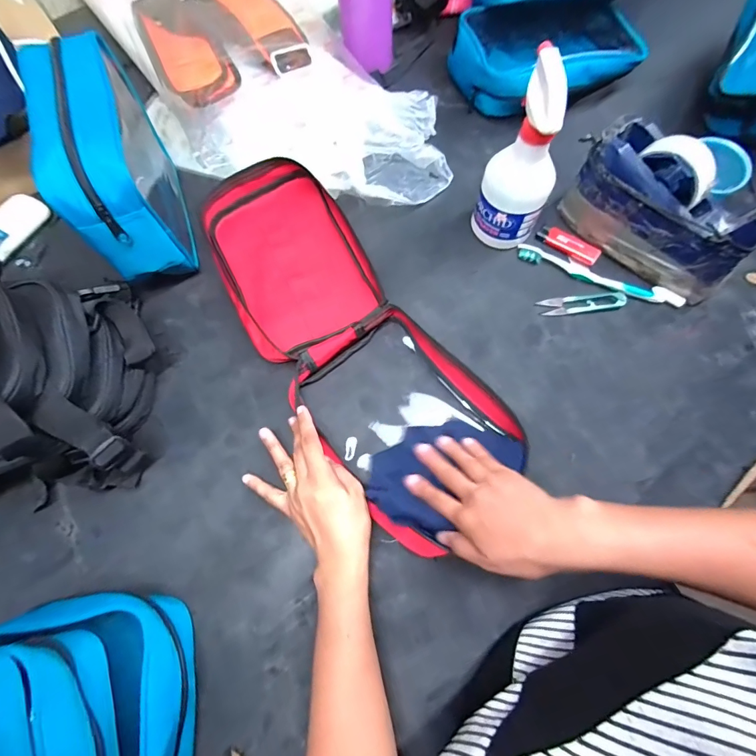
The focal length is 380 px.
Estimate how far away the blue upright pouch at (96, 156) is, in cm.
45.0
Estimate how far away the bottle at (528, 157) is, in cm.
42.5
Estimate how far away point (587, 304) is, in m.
0.467
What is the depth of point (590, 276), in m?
0.472
